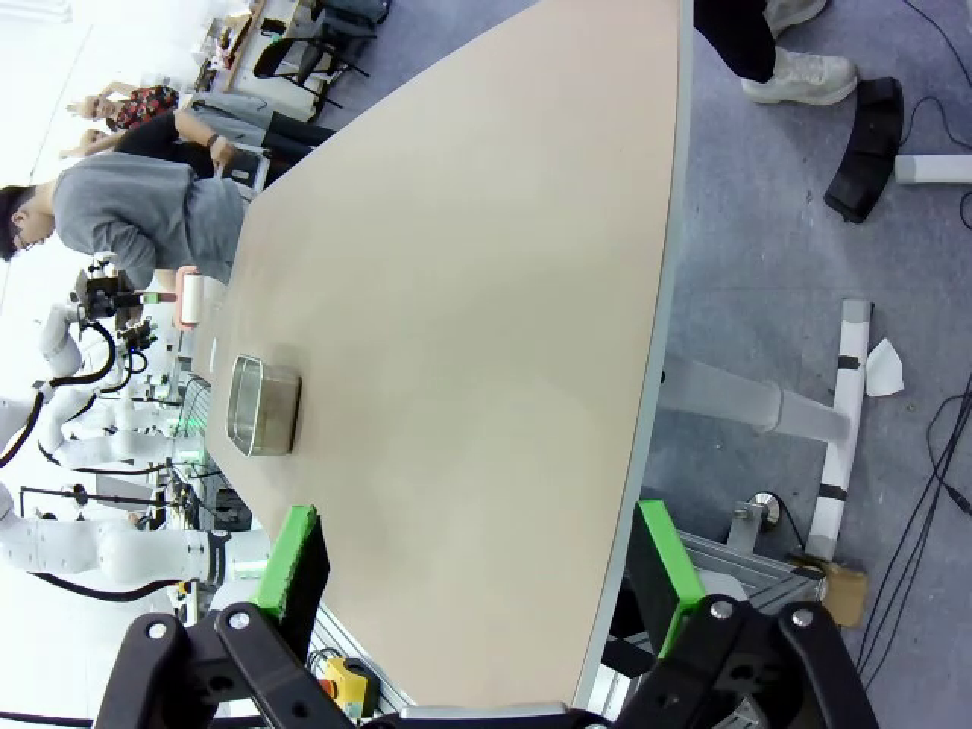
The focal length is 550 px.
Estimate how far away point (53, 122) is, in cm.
302.5
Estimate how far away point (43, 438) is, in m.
1.614
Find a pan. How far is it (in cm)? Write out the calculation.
Position in the image: (261, 403)
Opposite edges: (256, 456), (269, 365)
Apparent size = √((269 − 256)² + (456 − 365)²) = 92 px
Physical size ≈ 11.5 cm
Depth = focal length × physical size / apparent size = 550 × 11.5 / 92 = 68.8 cm
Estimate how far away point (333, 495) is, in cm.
56.0
